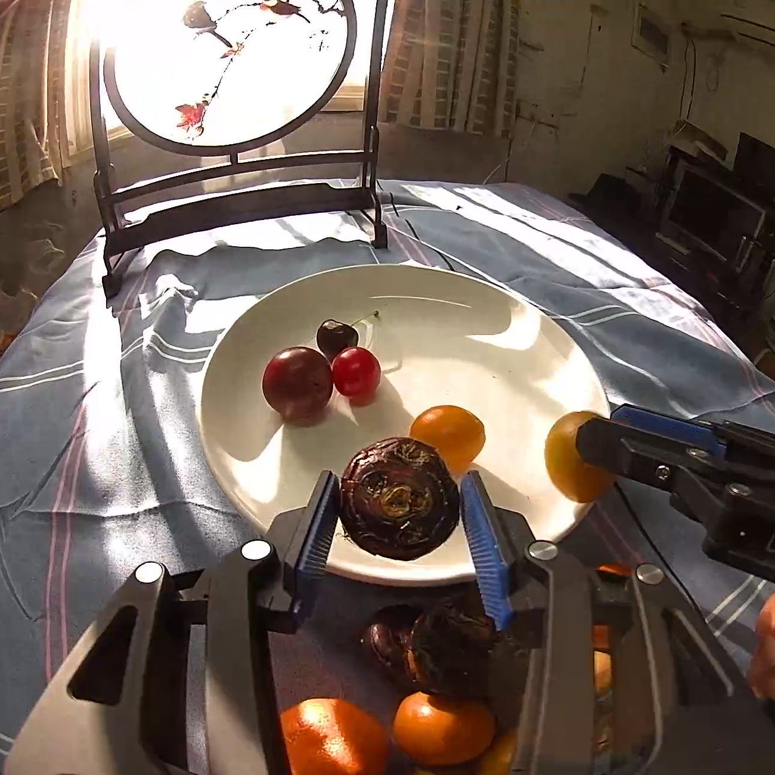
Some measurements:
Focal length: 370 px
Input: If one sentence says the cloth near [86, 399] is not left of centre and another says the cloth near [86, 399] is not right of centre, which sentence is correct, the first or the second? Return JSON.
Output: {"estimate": "the second"}
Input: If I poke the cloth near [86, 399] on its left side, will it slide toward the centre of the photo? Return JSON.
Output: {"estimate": "yes"}
